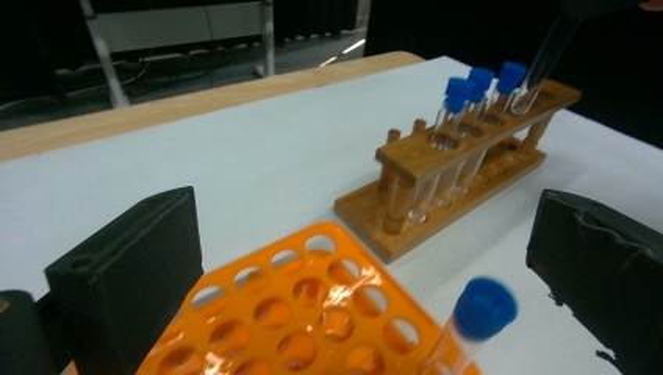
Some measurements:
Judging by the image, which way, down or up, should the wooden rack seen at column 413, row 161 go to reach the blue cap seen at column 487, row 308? down
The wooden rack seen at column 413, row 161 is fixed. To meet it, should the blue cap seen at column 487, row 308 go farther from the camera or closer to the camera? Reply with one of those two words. farther
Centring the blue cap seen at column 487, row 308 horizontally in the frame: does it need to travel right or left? left
